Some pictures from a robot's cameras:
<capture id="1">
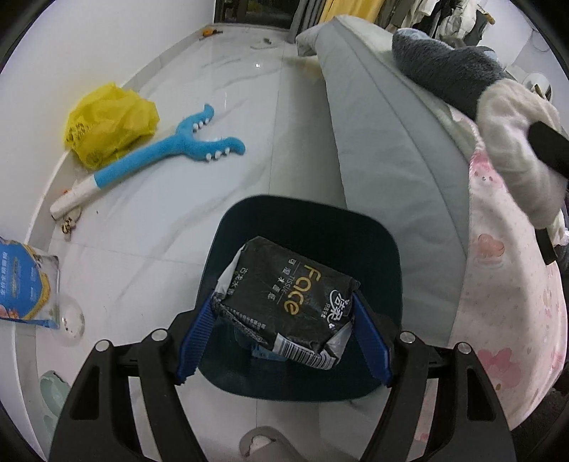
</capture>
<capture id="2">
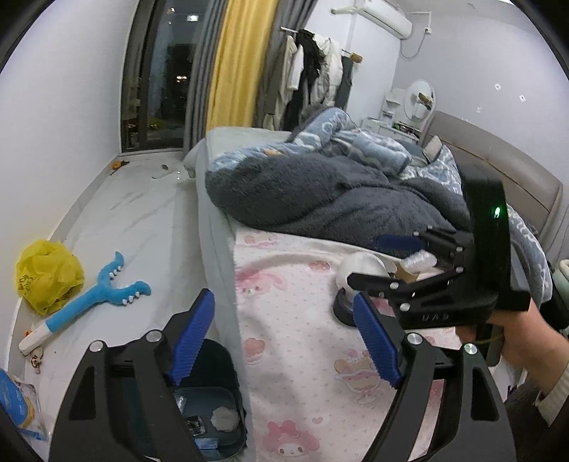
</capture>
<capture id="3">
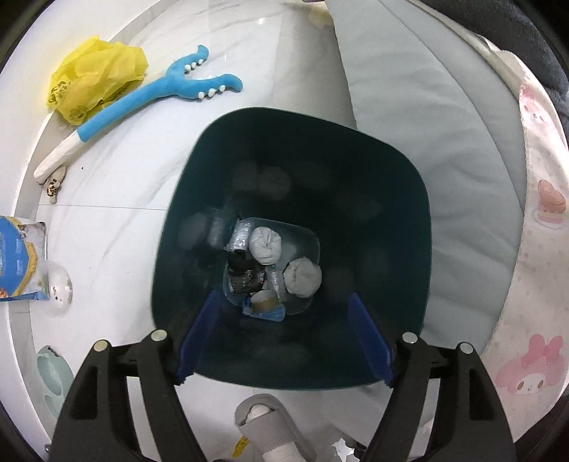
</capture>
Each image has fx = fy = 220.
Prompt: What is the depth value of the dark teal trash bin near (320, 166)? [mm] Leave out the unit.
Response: 241

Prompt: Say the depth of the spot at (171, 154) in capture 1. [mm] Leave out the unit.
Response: 575

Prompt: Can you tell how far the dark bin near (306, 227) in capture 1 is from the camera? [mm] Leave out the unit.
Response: 301

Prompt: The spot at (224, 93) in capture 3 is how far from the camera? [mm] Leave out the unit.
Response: 488

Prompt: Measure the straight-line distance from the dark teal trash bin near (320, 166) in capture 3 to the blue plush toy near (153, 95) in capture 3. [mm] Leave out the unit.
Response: 523

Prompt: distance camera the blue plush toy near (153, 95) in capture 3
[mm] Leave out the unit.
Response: 421

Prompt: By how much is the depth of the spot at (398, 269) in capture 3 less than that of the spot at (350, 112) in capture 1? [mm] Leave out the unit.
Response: 193

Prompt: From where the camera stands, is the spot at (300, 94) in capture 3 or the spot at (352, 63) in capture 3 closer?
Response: spot at (352, 63) in capture 3

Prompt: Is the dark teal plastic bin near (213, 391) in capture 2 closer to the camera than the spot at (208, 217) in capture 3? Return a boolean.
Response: false

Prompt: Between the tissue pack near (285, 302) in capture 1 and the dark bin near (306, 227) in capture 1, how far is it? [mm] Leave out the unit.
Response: 203

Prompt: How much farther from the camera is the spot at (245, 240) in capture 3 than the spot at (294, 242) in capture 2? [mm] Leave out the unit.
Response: 67

